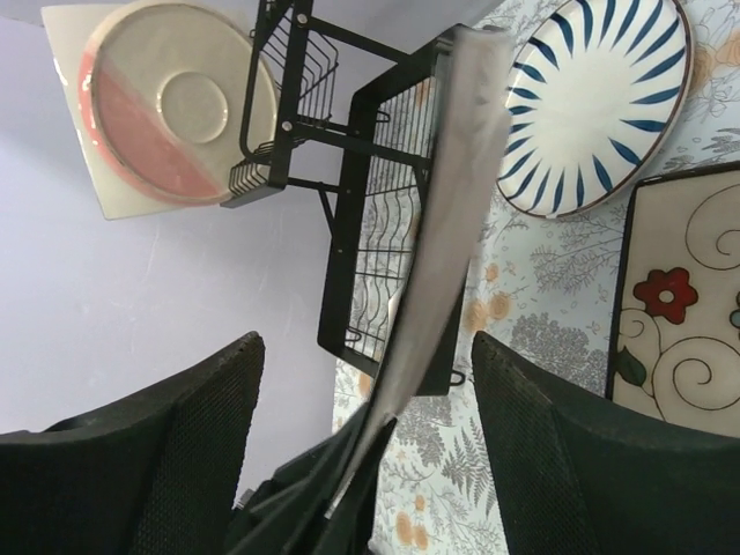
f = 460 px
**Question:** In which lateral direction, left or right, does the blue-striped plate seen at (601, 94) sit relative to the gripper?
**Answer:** Right.

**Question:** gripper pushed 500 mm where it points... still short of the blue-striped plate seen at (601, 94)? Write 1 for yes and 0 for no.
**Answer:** 0

